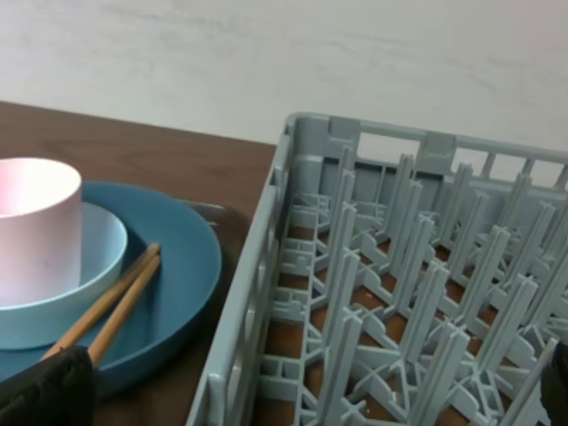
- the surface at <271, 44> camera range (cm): 56.4
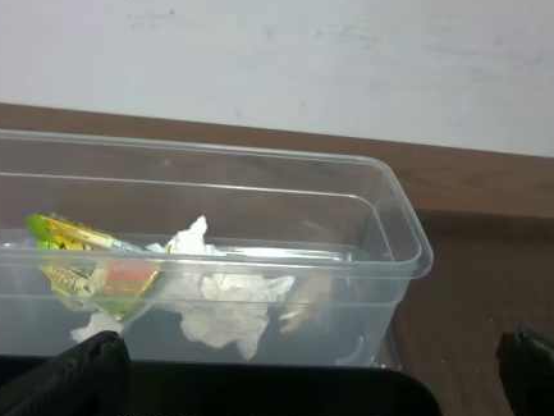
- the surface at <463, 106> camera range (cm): 59.0
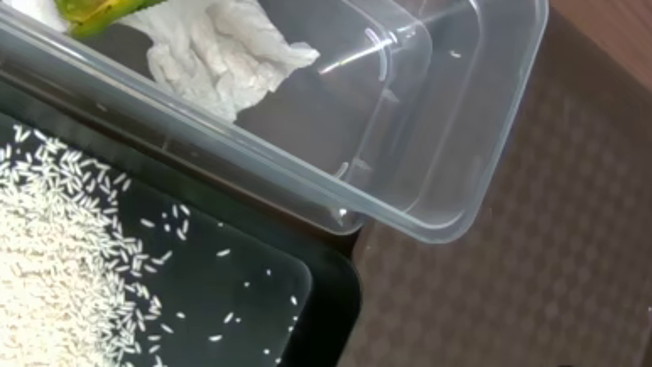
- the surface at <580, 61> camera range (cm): 41.8
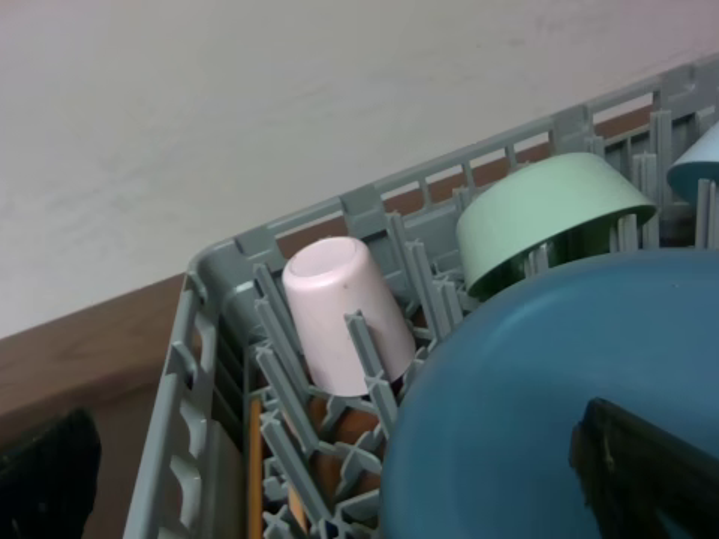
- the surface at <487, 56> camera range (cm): 57.3
